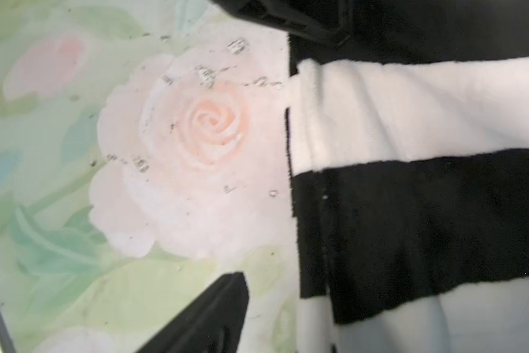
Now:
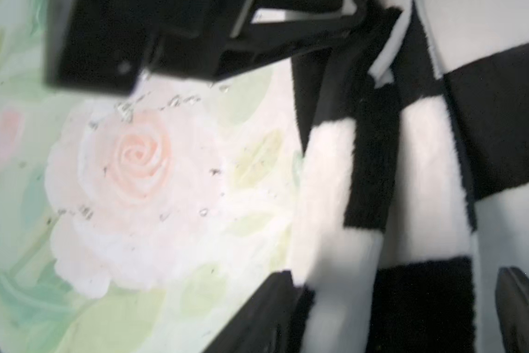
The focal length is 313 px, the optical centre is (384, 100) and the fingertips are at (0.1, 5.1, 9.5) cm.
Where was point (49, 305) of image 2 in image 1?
[73, 255]
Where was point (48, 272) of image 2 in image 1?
[79, 218]
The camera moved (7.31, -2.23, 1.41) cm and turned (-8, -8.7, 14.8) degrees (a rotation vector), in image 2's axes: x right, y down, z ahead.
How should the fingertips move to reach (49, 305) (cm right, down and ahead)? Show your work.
Same point in image 1: (73, 255)
Lens distortion: small
Corrected for the turn = (73, 255) rotated by (8, 8.7, -14.8) degrees = (205, 245)
Disparity in x = 205 − 49 = 156 px
Pixels from centre = 205 − 384 = -179 px
Depth = (focal length × move right − pixels from centre × move ahead) ÷ disparity = (313 × 7.31 − (-179) × 1.41) ÷ 156 = (2288.03 − (-252.39)) ÷ 156 = 2540.42 ÷ 156 = 16.3 cm
Right of the camera ≈ -17.5 cm
Down from the camera ≈ 10.0 cm
From the fingertips = (right, down, depth) − fingertips = (-17.5, 10.0, 16.3) − (0.1, 5.1, 9.5) = (-17.6, 4.9, 6.8) cm
Between the fingers? no
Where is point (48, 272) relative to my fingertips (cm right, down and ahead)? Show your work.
Same point in image 1: (79, 218)
Lens distortion: small
Corrected for the turn = (79, 218) rotated by (8, 8.7, -14.8) degrees = (199, 216)
Disparity in x = 199 − 48 = 151 px
Pixels from centre = 199 − 384 = -185 px
Depth = (focal length × move right − pixels from centre × move ahead) ÷ disparity = (313 × 7.31 − (-185) × 1.41) ÷ 151 = (2288.03 − (-260.85)) ÷ 151 = 2548.88 ÷ 151 = 16.9 cm
Right of the camera ≈ -18.2 cm
Down from the camera ≈ 8.6 cm
From the fingertips = (right, down, depth) − fingertips = (-18.2, 8.6, 16.9) − (0.1, 5.1, 9.5) = (-18.3, 3.5, 7.4) cm
Between the fingers? no
